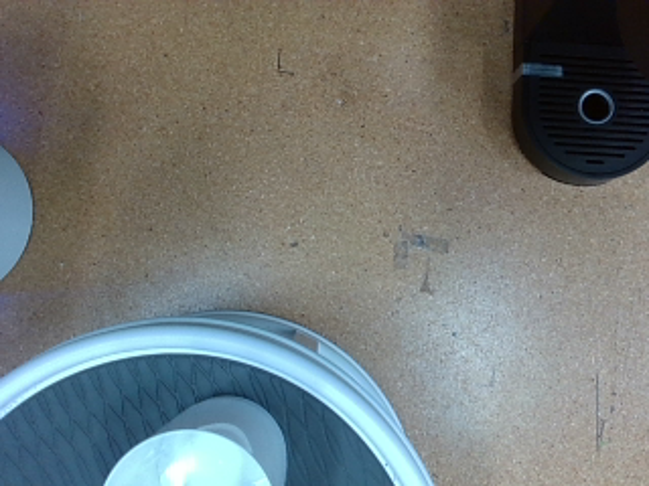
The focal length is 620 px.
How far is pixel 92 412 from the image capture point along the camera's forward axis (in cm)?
33.1

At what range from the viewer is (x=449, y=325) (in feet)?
1.67

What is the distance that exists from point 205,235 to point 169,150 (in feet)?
0.26

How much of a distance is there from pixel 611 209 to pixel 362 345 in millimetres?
235

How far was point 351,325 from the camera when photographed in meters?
0.51

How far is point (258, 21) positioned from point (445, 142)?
0.19m

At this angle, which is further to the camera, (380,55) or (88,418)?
(380,55)

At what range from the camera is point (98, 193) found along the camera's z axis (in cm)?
51.6

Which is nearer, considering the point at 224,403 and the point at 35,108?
the point at 224,403

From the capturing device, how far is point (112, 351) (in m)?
0.33

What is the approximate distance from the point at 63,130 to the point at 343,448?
0.36 metres

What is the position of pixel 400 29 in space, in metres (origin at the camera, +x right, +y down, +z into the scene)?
(0.056, -0.181, 0.530)

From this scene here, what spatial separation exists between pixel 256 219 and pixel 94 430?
22.8 centimetres

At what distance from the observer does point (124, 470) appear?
0.25 m

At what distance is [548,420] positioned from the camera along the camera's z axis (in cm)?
50.4

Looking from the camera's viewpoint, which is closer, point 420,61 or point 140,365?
point 140,365

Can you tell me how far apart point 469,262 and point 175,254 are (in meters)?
0.24

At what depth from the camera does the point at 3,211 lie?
1.670 ft

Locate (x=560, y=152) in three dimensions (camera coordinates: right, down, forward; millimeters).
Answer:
(178, -71, 493)

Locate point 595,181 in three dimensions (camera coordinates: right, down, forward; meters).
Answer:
(0.208, -0.049, 0.500)

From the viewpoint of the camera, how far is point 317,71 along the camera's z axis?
0.53m
